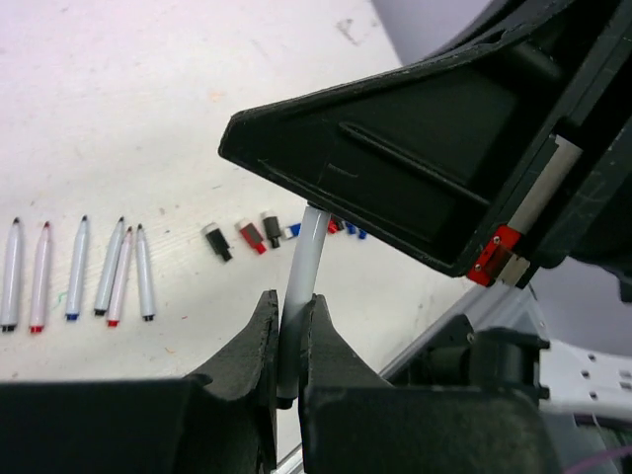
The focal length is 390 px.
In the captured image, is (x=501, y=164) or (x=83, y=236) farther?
(x=83, y=236)

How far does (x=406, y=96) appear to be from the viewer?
11.4 cm

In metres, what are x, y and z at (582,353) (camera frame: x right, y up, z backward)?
(0.248, -0.108, -0.363)

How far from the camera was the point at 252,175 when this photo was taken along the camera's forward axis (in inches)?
17.05

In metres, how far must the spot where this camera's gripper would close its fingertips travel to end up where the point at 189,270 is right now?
0.252

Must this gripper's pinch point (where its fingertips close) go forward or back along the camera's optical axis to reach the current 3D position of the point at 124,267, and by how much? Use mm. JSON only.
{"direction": "forward", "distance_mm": 187}

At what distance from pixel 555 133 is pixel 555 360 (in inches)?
13.23

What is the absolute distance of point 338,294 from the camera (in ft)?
1.498

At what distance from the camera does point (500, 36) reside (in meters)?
0.106

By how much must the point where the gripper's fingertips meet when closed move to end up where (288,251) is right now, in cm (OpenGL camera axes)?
(-3.0, 1.2, -28.8)

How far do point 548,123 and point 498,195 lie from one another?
2.3cm

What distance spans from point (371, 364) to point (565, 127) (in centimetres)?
39.4

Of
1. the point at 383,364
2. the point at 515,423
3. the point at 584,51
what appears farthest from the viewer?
the point at 383,364

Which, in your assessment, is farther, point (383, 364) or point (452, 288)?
point (452, 288)

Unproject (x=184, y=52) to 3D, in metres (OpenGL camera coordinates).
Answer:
(-0.154, 0.209, -0.425)

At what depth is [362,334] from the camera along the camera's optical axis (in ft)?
1.515

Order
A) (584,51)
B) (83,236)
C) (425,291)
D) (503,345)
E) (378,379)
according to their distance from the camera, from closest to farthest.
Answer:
(378,379) → (584,51) → (83,236) → (503,345) → (425,291)

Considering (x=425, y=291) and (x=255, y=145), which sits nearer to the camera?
(x=255, y=145)

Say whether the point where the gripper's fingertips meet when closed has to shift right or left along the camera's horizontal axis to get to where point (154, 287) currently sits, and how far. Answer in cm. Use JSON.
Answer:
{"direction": "left", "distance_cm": 14.5}

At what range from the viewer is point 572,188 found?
108 mm

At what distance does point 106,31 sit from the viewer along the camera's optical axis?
383mm

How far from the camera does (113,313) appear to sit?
1.053 feet

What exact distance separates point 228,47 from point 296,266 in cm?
42.8

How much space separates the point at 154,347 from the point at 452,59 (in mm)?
328

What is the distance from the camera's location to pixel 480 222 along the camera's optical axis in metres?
0.115

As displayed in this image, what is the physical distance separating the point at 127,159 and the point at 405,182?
328 mm

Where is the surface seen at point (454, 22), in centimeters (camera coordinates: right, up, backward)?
(20.8, 34.3, -59.9)
